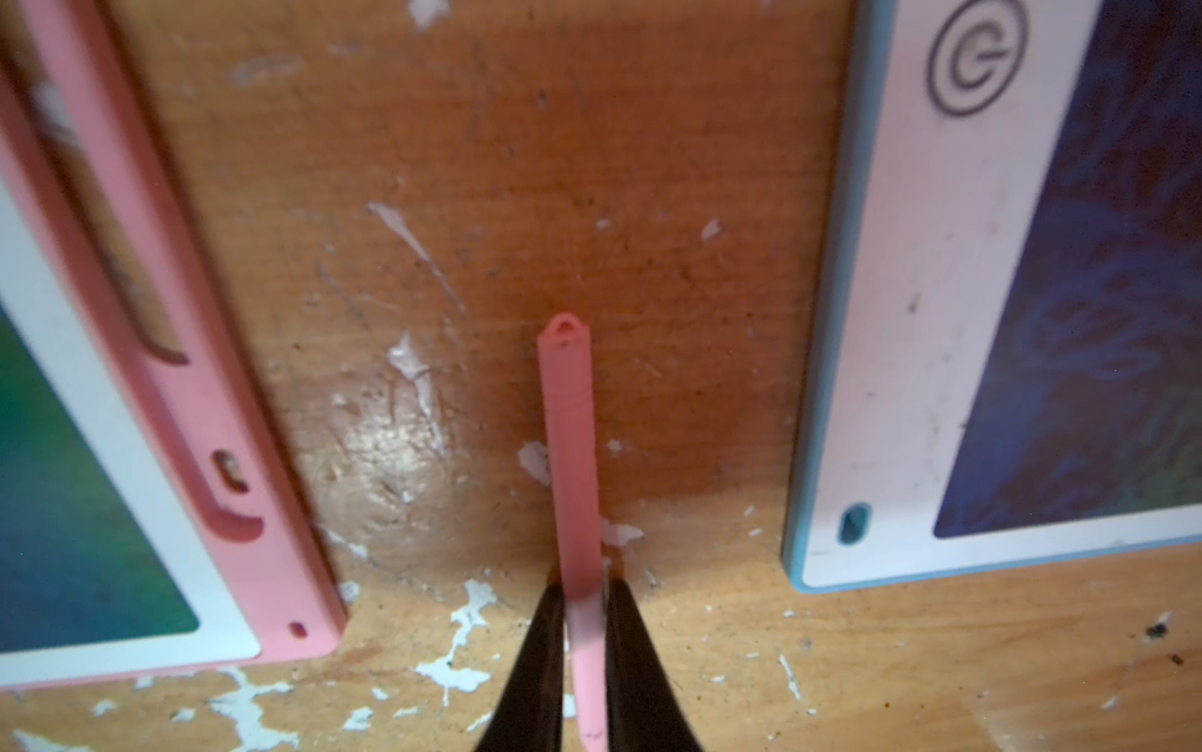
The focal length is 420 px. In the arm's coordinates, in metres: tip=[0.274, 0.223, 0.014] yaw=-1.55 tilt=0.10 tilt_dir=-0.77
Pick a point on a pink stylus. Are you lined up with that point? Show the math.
Pink stylus: pixel (565, 358)
Spot straight below the gripper: (593, 609)
Gap right in the picture ≈ -0.005 m
Gap up in the picture ≈ 0.059 m
Picture right, in the arm's axes = (cos(yaw), sin(yaw)) = (cos(-1.55), sin(-1.55)) = (0.021, -1.000)
Picture up, in the arm's axes = (-sin(yaw), cos(yaw)) = (1.000, 0.021)
Move = gap right × picture right + gap up × picture up = -0.005 × (0.021, -1.000) + 0.059 × (1.000, 0.021) = (0.059, 0.006) m
Goal = tip + move = (0.274, 0.223) + (0.059, 0.006) = (0.333, 0.229) m
Length of the move = √(0.059² + 0.006²) = 0.059 m
Lined up (within 0.02 m)? 0.059 ≥ 0.02, so no
